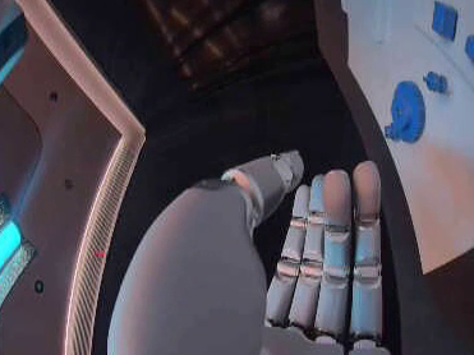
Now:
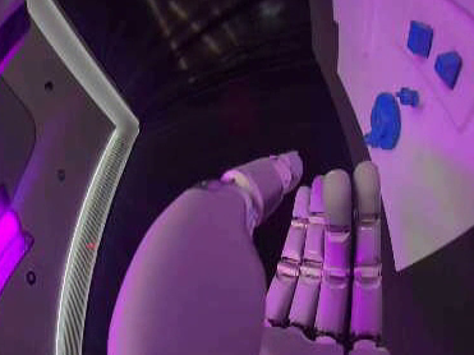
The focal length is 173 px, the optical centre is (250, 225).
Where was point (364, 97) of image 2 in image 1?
[381, 89]
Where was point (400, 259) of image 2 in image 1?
[429, 260]
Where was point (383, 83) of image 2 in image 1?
[404, 71]
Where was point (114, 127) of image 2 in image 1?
[120, 135]
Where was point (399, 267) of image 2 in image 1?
[426, 268]
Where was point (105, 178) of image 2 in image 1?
[112, 186]
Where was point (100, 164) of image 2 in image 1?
[107, 172]
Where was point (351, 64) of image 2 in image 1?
[364, 55]
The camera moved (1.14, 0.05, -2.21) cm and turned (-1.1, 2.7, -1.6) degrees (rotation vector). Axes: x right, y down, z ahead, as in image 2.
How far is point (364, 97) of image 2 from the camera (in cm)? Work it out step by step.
Match in image 1: (381, 89)
Lens distortion: too large to triangulate
Depth: about 22.7 cm
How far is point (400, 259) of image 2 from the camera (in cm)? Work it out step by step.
Match in image 1: (429, 260)
Lens distortion: too large to triangulate
Depth: about 18.0 cm
